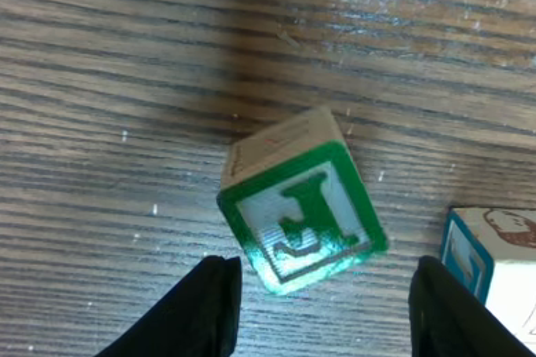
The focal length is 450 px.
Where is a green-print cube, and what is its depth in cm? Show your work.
Pixel: (291, 199)
Opposite edges: (233, 231), (358, 175)
Apparent size = √((358 − 233)² + (231 − 175)²) = 137 px
Actual size ≈ 2.8 cm
Distance = focal length × actual size ÷ apparent size = 450 × 2.8 ÷ 137 = 9.2 cm
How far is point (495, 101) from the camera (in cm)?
12.4
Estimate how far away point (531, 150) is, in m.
0.13
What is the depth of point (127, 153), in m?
0.12
